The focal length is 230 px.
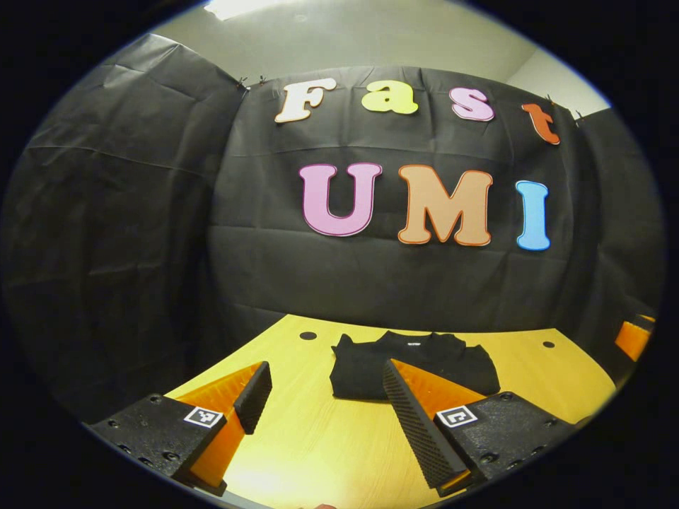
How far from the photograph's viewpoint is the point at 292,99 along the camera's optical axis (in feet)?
2.63

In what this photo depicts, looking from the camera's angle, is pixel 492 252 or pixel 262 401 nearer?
pixel 262 401

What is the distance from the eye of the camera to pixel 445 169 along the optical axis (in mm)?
669

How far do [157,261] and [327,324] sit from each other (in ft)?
2.06

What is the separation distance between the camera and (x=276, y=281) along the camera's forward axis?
0.83m

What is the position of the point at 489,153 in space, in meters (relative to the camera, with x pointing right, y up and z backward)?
(0.562, 0.427, -0.611)

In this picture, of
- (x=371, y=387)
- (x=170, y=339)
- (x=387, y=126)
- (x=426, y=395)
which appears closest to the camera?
(x=426, y=395)

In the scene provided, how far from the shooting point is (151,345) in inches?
18.54

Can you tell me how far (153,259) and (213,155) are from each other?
0.59 metres

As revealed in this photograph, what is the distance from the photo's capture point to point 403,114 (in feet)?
2.25

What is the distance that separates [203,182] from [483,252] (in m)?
1.12

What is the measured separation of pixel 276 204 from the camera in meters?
0.82

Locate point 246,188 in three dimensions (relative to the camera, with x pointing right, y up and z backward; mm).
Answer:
(-384, 315, -839)

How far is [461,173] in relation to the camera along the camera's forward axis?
2.145 feet

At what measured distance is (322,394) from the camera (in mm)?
358

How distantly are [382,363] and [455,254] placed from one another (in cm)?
46.1

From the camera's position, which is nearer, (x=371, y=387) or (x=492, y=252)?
(x=371, y=387)

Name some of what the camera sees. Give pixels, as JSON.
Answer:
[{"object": "wooden table", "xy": [316, 445]}]
